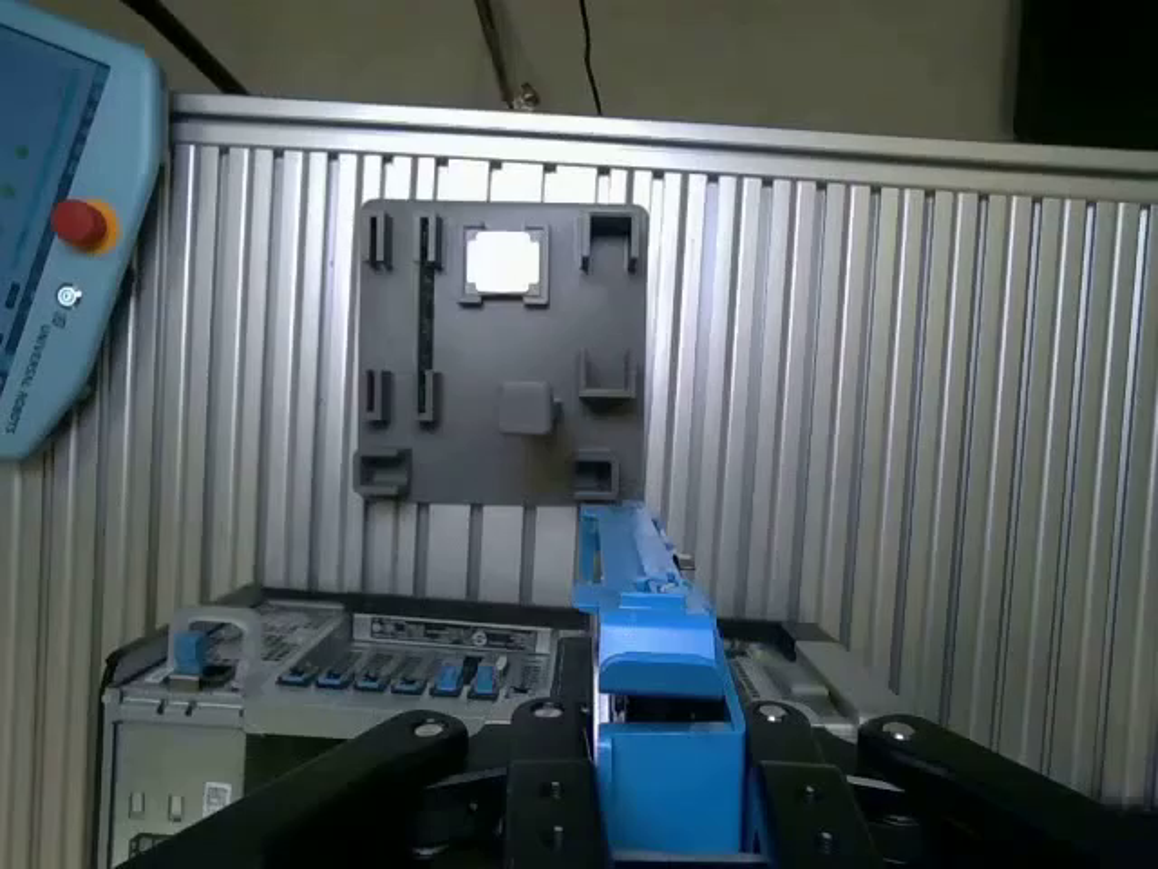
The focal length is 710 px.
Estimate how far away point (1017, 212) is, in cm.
51.8
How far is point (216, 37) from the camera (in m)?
1.316
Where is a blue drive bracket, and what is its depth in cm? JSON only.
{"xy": [670, 773], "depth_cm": 9.6}
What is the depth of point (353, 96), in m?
1.318
